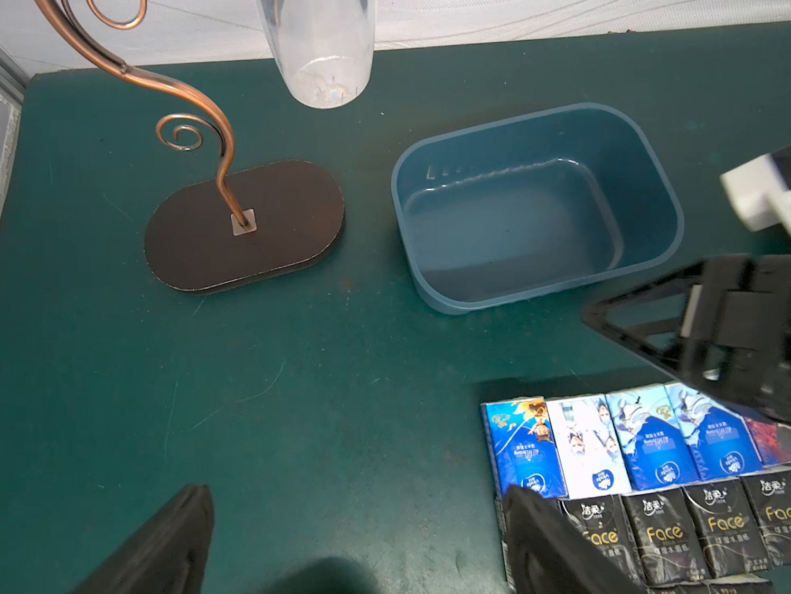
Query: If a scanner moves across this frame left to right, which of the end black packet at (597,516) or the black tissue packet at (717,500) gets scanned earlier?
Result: the end black packet
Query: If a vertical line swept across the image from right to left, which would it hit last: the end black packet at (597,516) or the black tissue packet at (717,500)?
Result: the end black packet
